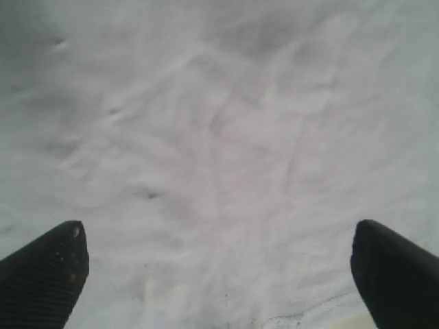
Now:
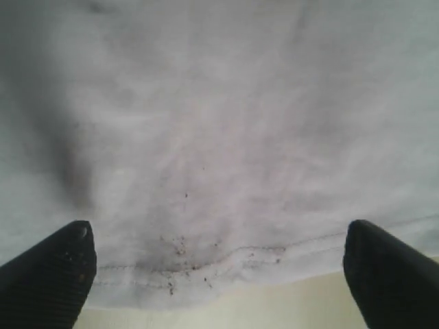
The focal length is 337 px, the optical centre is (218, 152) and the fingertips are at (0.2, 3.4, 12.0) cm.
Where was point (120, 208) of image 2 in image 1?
[181, 311]
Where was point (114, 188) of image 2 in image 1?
[175, 299]
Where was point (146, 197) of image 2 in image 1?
[198, 301]
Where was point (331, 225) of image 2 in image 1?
[334, 290]
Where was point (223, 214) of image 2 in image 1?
[254, 300]
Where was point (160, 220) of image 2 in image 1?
[211, 315]
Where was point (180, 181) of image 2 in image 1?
[220, 286]
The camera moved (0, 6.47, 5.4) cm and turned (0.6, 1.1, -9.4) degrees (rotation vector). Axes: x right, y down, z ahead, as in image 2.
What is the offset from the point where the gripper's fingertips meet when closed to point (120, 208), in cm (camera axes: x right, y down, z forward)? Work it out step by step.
Same point in image 1: (181, 311)
Lens distortion: small
Without the rotation = (181, 311) rotated by (-0.6, -1.1, 9.4) degrees = (148, 307)
Disparity in y = 307 − 208 = 99 px
Pixels from centre = 307 − 152 = 155 px
Depth = (focal length × move down − pixels from centre × move ahead) ÷ disparity = (337 × 6.47 − 155 × 5.4) ÷ 99 = (2180.39 − 837) ÷ 99 = 1343.39 ÷ 99 = 13.6 cm
Right of the camera = (x − centre x) × depth ÷ focal length = (120 − 218) × 13.6 ÷ 337 = -4.0 cm
Down from the camera = (y − centre y) × depth ÷ focal length = (208 − 152) × 13.6 ÷ 337 = 2.3 cm
From the fingertips = (right, down, depth) − fingertips = (-4.0, 2.3, 13.6) − (0.2, 3.4, 12.0) = (-4.2, -1.1, 1.6) cm
Between the fingers? no
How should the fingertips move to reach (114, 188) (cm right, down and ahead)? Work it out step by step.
Same point in image 1: (175, 299)
Lens distortion: small
Without the rotation = (175, 299) rotated by (-0.6, -1.1, 9.4) degrees = (144, 294)
Disparity in y = 294 − 188 = 106 px
Pixels from centre = 294 − 152 = 142 px
Depth = (focal length × move down − pixels from centre × move ahead) ÷ disparity = (337 × 6.47 − 142 × 5.4) ÷ 106 = (2180.39 − 766.8) ÷ 106 = 1413.59 ÷ 106 = 13.3 cm
Right of the camera = (x − centre x) × depth ÷ focal length = (114 − 218) × 13.3 ÷ 337 = -4.1 cm
Down from the camera = (y − centre y) × depth ÷ focal length = (188 − 152) × 13.3 ÷ 337 = 1.4 cm
From the fingertips = (right, down, depth) − fingertips = (-4.1, 1.4, 13.3) − (0.2, 3.4, 12.0) = (-4.3, -2.0, 1.3) cm
Between the fingers? no
